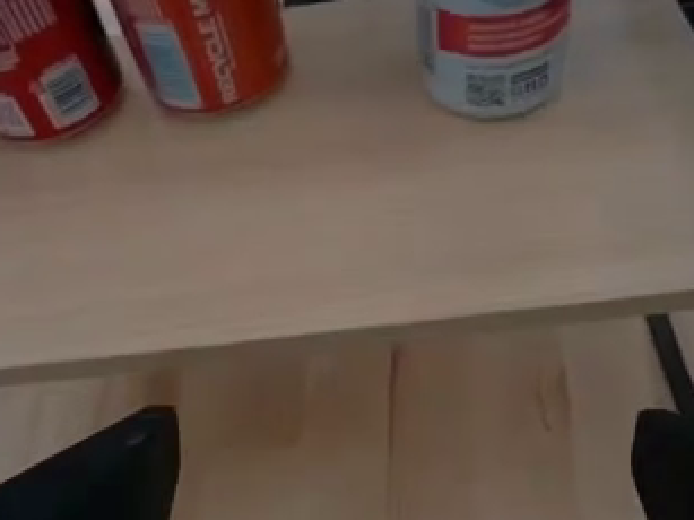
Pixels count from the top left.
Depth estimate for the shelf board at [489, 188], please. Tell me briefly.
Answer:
Around 275 mm.
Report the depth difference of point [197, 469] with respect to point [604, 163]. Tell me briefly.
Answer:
98 mm more distance.
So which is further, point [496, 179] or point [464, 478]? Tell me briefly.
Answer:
It would be point [464, 478].
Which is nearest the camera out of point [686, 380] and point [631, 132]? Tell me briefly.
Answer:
Point [631, 132] is the nearer one.
